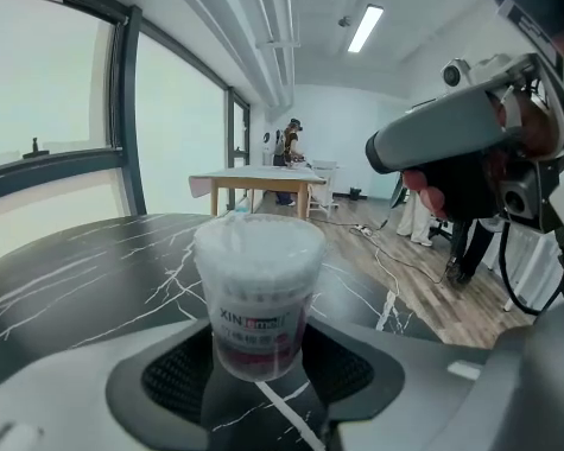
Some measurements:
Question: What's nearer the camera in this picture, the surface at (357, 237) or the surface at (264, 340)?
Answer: the surface at (264, 340)

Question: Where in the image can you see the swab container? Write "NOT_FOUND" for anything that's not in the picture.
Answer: (258, 294)

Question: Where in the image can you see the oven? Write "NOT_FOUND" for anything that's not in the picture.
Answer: NOT_FOUND

